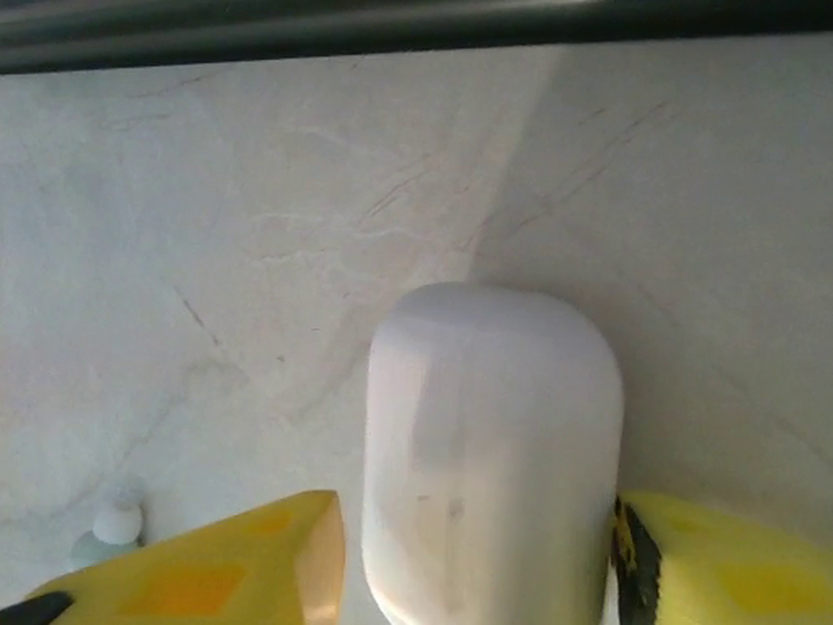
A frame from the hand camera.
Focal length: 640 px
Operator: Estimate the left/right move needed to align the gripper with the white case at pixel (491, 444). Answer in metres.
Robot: 0.002 to the right
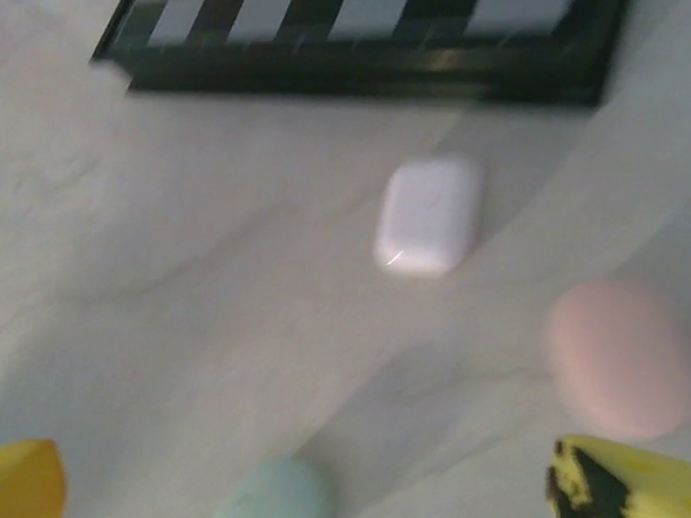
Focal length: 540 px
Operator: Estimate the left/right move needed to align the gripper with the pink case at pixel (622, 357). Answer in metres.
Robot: 0.116 to the right
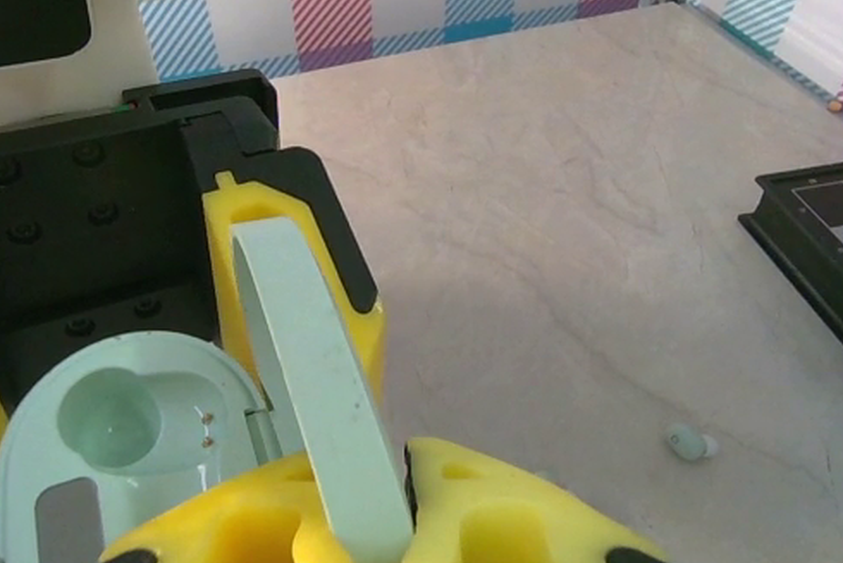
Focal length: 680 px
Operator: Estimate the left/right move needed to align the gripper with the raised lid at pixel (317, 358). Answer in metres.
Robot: 0.007 to the left
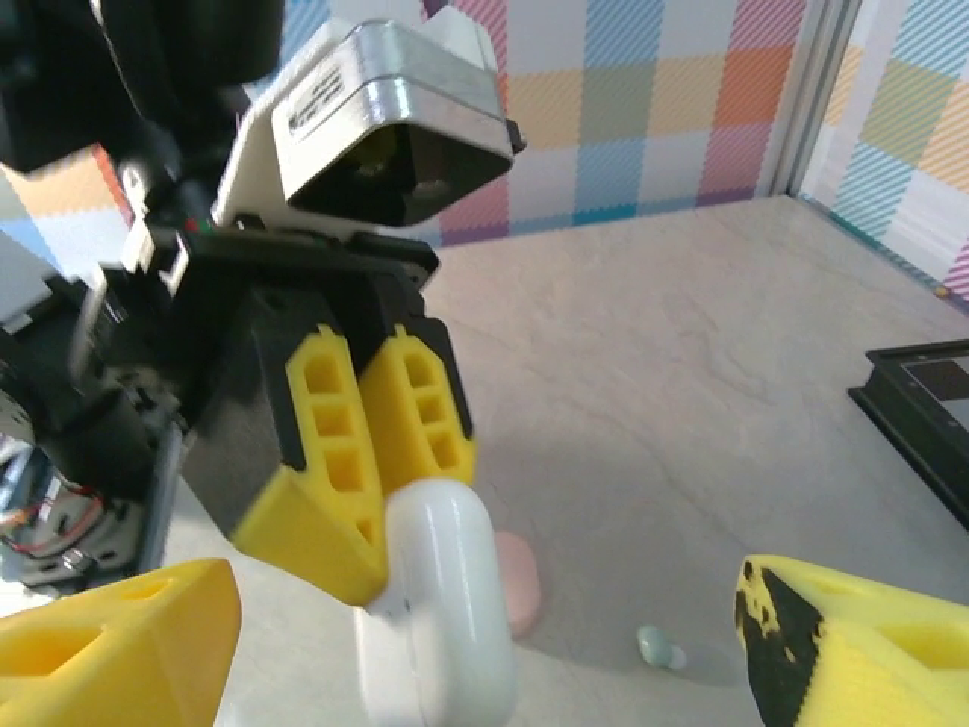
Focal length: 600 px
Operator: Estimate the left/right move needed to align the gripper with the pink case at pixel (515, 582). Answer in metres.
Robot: 0.020 to the right
